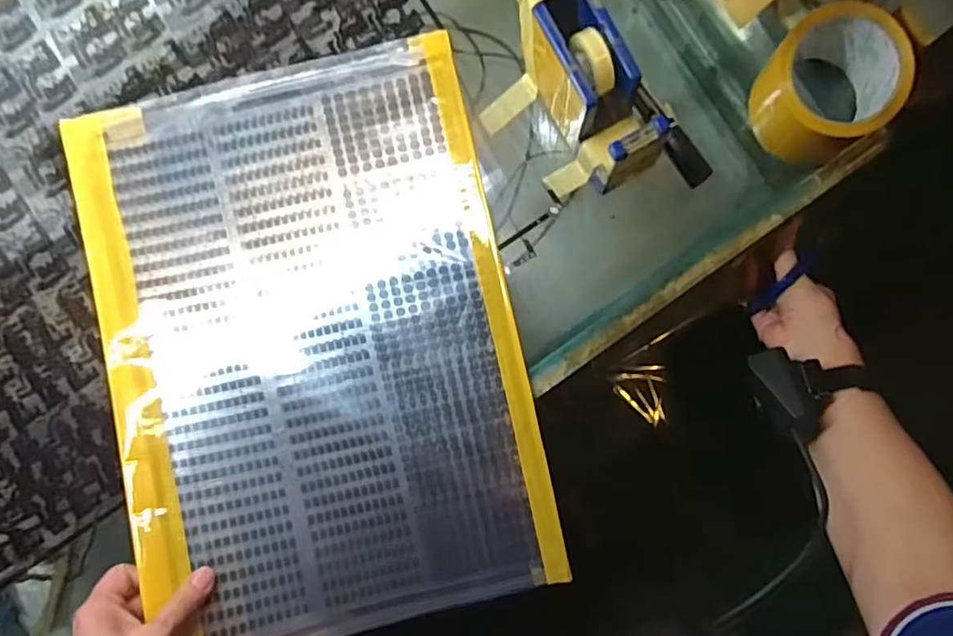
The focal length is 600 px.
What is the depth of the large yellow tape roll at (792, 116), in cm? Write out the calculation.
Edges: (752, 85), (914, 85)
Actual size ≈ 12.5 cm
Size in the image = 914 - 752 = 162 px
Distance = focal length * actual size / size in the image = 600 * 12.5 / 162 = 46.3 cm
